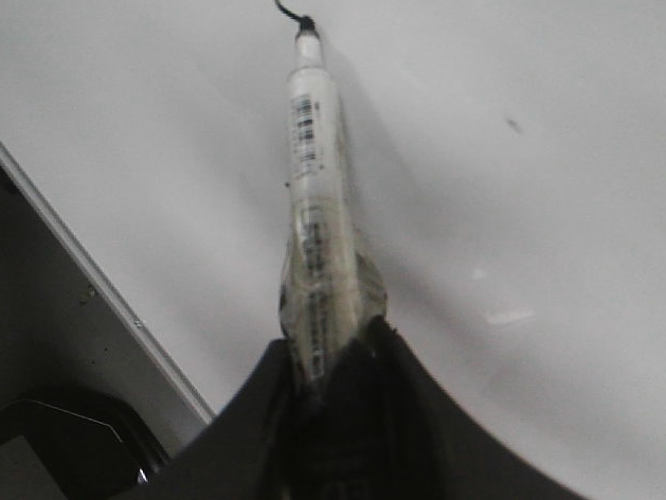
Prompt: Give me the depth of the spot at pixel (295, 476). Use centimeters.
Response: Depth: 6.7 cm.

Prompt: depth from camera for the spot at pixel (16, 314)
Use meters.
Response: It's 0.969 m away.

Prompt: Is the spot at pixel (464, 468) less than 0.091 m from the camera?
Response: yes

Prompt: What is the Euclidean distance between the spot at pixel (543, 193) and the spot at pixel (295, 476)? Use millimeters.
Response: Estimated: 105 mm.

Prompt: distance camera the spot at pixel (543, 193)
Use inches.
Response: Close to 5.5 in.

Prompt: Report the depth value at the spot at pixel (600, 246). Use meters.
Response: Depth: 0.137 m.

